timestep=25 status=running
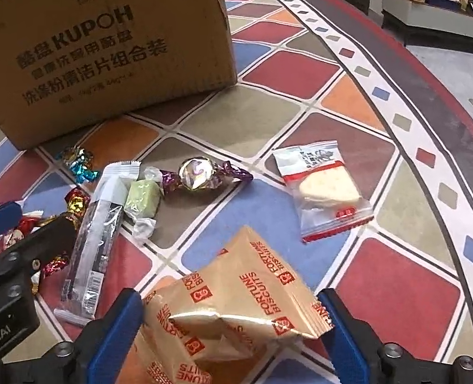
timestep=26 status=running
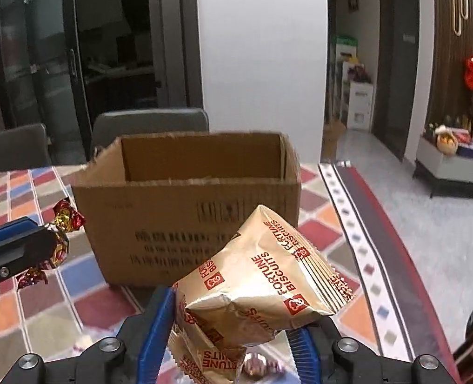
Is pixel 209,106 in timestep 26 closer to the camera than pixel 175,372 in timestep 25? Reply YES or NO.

NO

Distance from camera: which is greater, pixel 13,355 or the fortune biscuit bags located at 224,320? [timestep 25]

pixel 13,355

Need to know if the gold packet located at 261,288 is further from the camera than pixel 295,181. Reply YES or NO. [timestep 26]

NO

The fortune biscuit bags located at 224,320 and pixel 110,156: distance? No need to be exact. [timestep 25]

166 mm

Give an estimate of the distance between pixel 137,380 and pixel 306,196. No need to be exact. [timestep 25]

128 mm

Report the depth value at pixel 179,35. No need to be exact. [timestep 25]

182 mm

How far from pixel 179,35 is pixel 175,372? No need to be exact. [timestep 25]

203 mm

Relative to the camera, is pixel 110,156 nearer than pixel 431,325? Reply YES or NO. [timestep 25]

NO

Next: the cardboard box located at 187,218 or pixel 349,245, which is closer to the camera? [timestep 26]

the cardboard box located at 187,218

